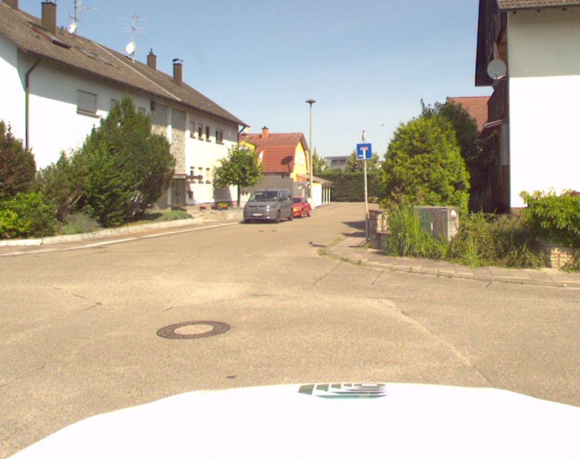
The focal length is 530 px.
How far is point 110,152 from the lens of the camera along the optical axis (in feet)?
71.1

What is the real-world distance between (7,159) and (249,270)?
10417mm

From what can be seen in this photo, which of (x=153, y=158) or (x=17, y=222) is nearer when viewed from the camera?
(x=17, y=222)

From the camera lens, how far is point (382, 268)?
1072cm

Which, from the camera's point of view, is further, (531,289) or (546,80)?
(546,80)

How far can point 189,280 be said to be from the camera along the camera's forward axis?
9.55 metres

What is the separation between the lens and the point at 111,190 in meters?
20.2

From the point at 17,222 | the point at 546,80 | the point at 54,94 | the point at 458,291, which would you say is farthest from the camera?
the point at 54,94

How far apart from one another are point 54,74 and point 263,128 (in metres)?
42.1

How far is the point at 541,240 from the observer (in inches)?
380

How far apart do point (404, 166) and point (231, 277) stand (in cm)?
909

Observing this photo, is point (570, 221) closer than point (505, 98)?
Yes

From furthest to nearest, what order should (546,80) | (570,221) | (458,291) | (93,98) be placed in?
1. (93,98)
2. (546,80)
3. (570,221)
4. (458,291)

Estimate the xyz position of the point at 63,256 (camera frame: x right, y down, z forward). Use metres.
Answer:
(-5.62, 0.61, 14.11)

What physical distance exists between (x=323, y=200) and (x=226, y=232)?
42.1 meters

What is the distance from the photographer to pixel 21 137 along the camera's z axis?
1991 cm

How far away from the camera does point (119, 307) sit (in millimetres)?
7536

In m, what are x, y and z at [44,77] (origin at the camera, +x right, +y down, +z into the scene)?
(-9.32, -5.81, 20.95)

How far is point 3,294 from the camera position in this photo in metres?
8.62

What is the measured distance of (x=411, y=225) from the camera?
12.0 metres

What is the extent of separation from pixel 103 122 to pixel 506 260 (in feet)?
57.7

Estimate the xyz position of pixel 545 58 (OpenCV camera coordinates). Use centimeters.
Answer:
(794, -520, 1553)

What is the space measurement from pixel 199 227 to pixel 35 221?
8842 millimetres
